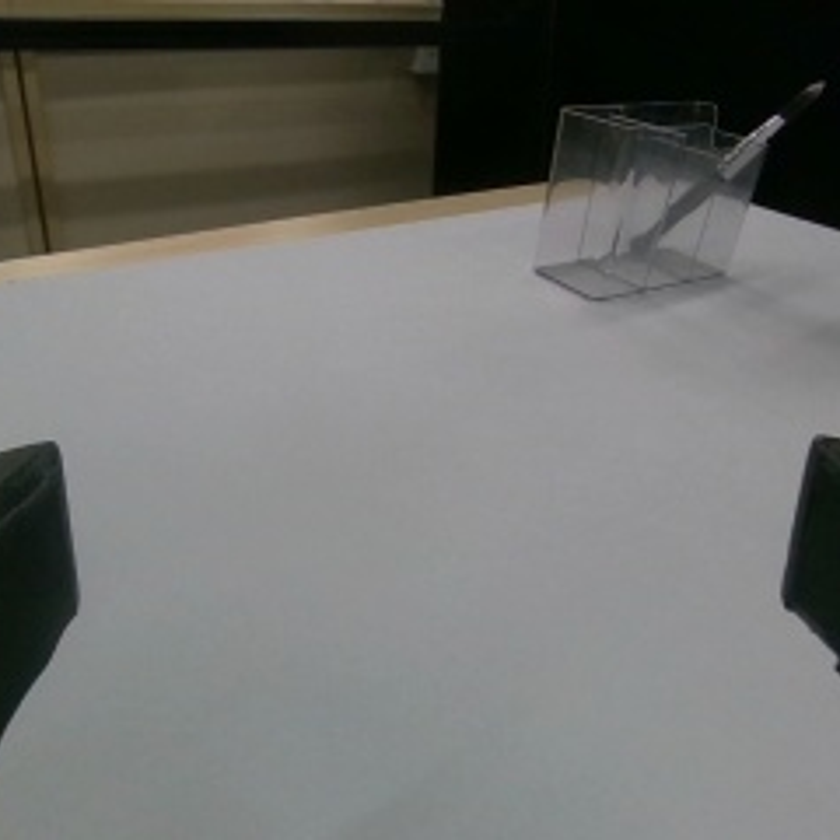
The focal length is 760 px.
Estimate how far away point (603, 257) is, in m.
0.445
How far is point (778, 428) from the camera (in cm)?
34.2
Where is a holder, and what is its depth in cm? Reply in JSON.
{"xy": [645, 201], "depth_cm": 42.9}
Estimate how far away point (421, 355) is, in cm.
38.1
